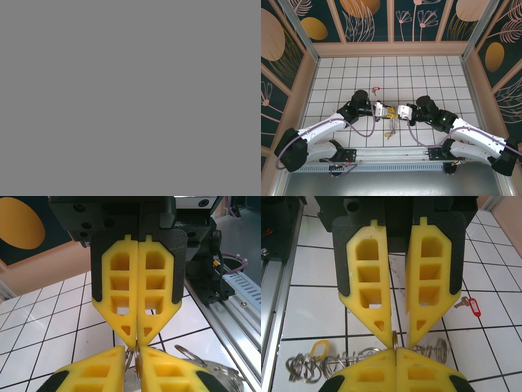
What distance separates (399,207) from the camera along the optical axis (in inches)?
3.68

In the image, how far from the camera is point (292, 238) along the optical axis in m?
0.360

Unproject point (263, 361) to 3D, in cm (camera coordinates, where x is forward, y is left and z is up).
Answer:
(23.7, 18.2, -9.6)

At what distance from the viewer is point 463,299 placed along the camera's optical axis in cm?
41.0

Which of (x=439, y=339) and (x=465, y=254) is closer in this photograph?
(x=439, y=339)

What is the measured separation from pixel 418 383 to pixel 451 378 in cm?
1.2

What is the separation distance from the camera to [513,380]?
0.335 m

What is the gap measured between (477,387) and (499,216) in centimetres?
72.5

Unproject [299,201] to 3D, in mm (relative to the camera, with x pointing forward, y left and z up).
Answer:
(415, 226, 226)

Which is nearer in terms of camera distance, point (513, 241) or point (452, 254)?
point (452, 254)

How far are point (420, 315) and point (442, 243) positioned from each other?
3.7 centimetres

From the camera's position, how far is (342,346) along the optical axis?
27.8 cm

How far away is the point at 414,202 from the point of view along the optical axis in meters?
0.080

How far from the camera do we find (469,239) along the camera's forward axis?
0.558 meters

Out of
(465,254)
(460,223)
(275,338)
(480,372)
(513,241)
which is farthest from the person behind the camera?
(513,241)

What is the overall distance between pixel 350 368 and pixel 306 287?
0.935 ft

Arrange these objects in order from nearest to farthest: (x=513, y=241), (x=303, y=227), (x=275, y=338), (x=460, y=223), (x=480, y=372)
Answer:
(x=460, y=223), (x=275, y=338), (x=480, y=372), (x=303, y=227), (x=513, y=241)

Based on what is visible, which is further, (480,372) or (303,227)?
(303,227)

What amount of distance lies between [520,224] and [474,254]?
30.0 centimetres

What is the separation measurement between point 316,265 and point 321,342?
15.8cm

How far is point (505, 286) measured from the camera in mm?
484

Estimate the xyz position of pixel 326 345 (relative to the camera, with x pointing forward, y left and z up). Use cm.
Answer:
(27.1, 10.6, -8.3)

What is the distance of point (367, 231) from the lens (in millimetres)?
82
